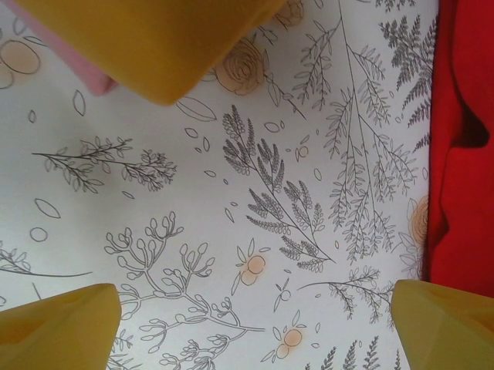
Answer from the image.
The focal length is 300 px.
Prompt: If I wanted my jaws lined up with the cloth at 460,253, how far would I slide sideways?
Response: Something like 142 millimeters right.

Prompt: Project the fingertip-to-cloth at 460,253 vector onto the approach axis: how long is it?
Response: 94 millimeters in the pointing direction.

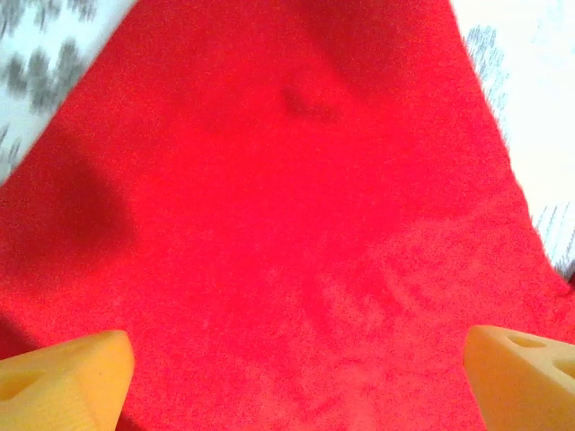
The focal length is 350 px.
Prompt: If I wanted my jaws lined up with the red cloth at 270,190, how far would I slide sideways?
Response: Something like 10 millimeters left.

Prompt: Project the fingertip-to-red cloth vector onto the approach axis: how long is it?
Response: 63 millimeters in the pointing direction.

